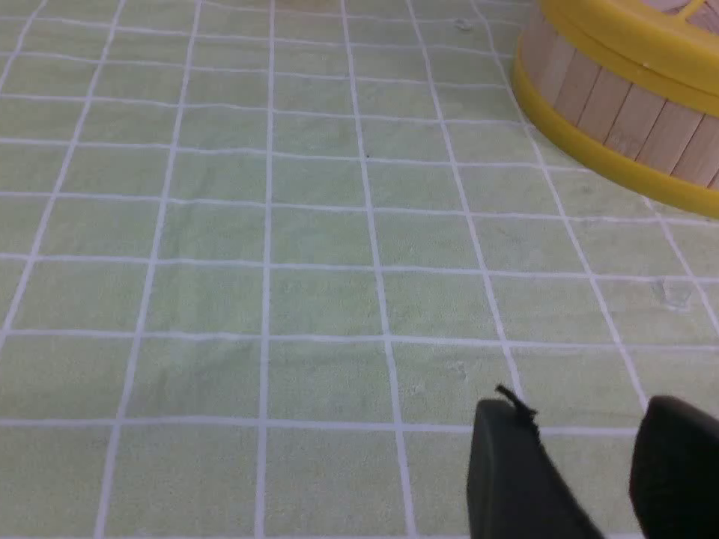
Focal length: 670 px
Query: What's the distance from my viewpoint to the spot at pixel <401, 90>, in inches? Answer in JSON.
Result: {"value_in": 15.9}
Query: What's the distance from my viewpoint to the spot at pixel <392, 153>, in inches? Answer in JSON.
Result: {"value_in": 14.1}
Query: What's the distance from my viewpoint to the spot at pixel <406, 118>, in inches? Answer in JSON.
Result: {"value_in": 15.1}
